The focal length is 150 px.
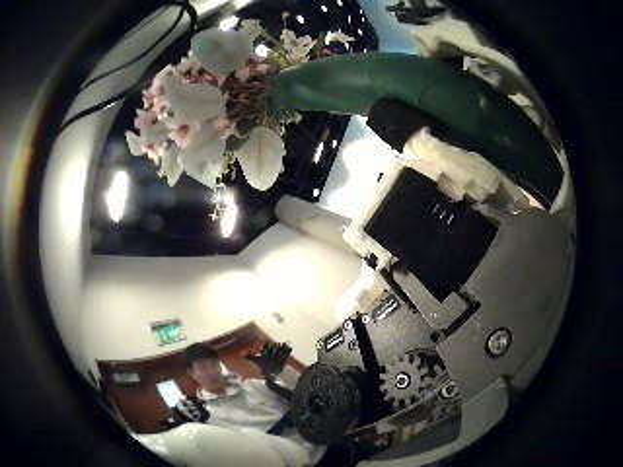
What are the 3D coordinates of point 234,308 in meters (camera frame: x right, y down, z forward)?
(-0.857, 0.924, 1.495)

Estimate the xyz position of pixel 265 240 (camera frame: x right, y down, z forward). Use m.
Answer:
(-0.823, 0.201, 2.848)

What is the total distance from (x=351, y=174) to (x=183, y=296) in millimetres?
4500

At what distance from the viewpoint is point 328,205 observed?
4.213 meters

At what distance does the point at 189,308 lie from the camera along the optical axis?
1196 mm

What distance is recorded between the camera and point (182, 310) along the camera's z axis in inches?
44.08

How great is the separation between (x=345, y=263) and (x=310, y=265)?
24.29 inches

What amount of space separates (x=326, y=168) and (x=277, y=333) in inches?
167.37

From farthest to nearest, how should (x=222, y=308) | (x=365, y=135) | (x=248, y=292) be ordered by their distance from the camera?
(x=365, y=135) → (x=248, y=292) → (x=222, y=308)

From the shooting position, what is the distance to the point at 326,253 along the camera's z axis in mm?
2643

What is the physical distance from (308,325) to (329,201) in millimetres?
3333

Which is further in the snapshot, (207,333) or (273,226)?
(273,226)

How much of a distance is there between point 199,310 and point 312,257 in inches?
73.70

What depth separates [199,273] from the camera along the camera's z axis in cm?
174.3

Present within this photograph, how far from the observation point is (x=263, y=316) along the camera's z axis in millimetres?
1564

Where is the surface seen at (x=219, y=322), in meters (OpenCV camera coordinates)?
(-0.928, 0.967, 1.234)

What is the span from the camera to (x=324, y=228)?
2559 millimetres

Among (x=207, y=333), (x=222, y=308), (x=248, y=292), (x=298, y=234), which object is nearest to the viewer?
(x=207, y=333)

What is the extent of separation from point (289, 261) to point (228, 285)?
3.429 feet

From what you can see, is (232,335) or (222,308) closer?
(232,335)

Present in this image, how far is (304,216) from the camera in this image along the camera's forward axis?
2.710 m

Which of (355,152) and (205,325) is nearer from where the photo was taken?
(205,325)

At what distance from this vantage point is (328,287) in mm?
2128
